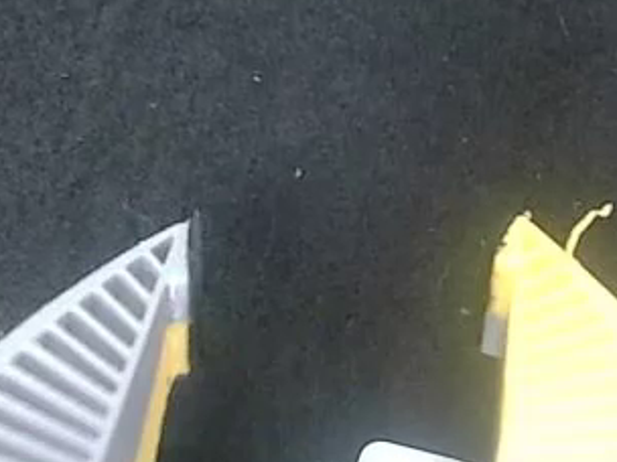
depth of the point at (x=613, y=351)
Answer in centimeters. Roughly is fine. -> 11 cm
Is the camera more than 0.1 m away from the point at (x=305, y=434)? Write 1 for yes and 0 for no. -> 1
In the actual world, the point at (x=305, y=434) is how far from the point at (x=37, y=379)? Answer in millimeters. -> 78 mm
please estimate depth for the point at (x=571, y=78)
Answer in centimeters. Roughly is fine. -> 18 cm
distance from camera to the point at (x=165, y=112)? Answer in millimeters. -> 158 mm
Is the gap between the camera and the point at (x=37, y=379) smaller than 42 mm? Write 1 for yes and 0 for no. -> 0
